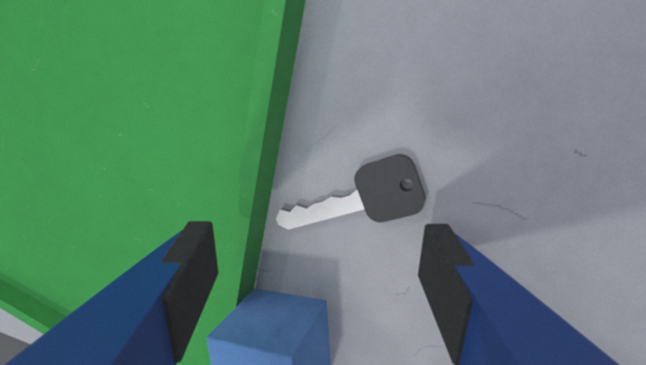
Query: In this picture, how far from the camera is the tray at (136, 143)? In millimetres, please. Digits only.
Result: 141
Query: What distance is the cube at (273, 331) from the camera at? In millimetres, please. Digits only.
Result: 116
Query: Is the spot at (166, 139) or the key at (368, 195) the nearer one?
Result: key at (368, 195)
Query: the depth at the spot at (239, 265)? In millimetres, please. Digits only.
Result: 126
